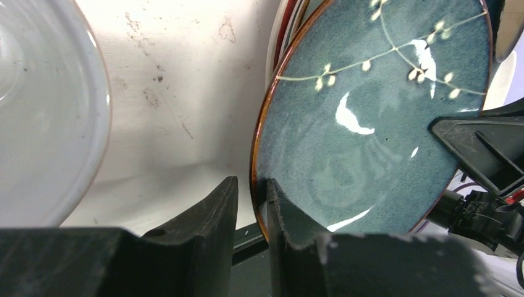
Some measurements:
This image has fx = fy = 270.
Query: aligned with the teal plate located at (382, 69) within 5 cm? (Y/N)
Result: N
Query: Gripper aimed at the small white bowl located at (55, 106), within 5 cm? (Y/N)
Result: N
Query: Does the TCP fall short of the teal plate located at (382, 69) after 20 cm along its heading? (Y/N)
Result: N
